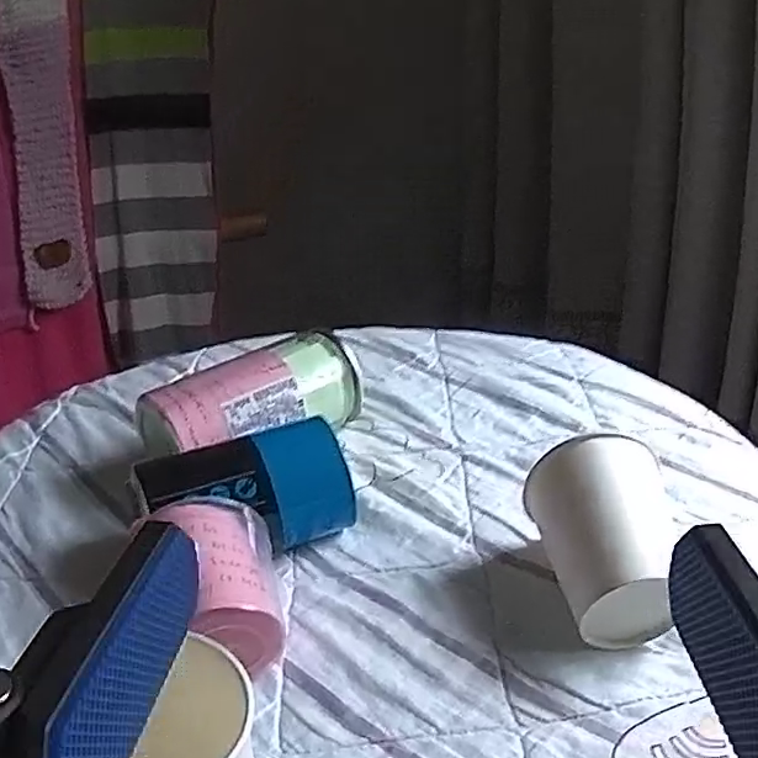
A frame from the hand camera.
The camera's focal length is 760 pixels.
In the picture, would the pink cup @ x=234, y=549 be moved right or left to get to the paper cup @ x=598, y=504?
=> right
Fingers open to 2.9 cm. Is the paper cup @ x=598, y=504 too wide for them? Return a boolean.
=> true
